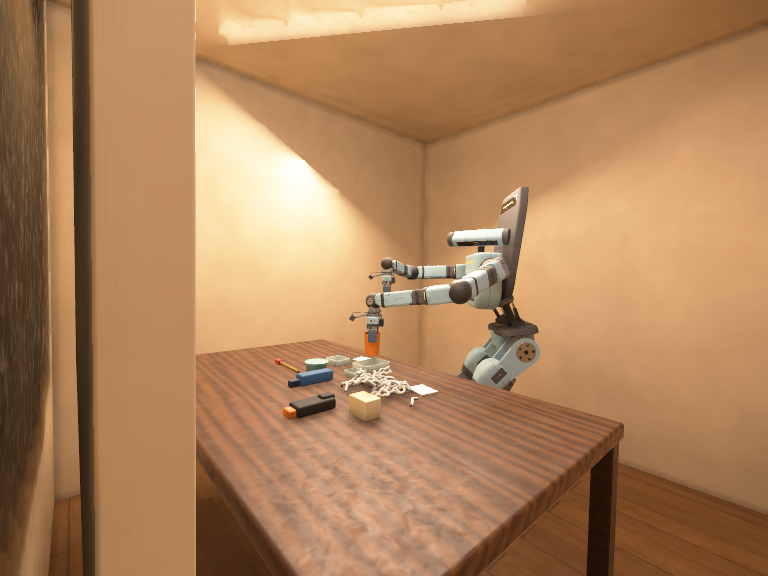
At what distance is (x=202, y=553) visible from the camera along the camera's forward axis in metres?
1.49

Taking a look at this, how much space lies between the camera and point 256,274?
7.994 feet

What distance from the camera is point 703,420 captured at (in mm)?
1975

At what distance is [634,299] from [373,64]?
85.99 inches

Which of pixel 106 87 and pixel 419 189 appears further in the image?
pixel 419 189

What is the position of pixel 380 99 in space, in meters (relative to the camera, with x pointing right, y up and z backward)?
(-0.026, 1.395, -2.618)

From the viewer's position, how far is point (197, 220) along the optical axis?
2181 millimetres

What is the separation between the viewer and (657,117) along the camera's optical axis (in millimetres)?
2116

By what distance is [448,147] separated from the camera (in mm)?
3291

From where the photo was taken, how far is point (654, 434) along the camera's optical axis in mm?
2142

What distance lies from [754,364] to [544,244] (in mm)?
1296

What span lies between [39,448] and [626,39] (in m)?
3.12

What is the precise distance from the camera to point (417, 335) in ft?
11.59

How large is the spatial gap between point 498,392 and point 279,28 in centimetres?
210.3

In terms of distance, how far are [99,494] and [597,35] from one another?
258.1 cm

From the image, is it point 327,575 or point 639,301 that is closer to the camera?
point 327,575

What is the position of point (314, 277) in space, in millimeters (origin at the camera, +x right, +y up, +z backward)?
(-538, 81, -2737)

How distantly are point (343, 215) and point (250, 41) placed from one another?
4.177 feet

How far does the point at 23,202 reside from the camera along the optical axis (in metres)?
0.81

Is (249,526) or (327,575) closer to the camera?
(327,575)

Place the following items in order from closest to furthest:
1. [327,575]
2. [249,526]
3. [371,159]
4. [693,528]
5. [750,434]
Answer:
[327,575] → [249,526] → [693,528] → [750,434] → [371,159]

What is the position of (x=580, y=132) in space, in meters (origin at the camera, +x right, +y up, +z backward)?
(1.354, 1.071, -2.436)

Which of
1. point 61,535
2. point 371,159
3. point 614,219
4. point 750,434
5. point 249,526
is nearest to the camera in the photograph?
point 249,526
